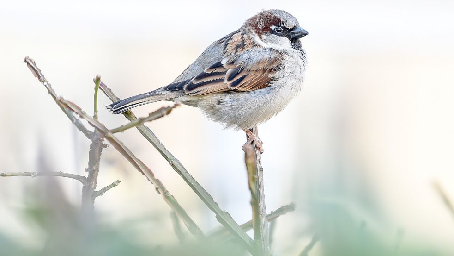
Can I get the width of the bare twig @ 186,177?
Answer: 6mm.
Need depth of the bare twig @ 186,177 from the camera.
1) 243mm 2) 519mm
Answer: 2) 519mm
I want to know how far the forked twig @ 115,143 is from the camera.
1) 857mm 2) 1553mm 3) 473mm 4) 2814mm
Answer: 3) 473mm
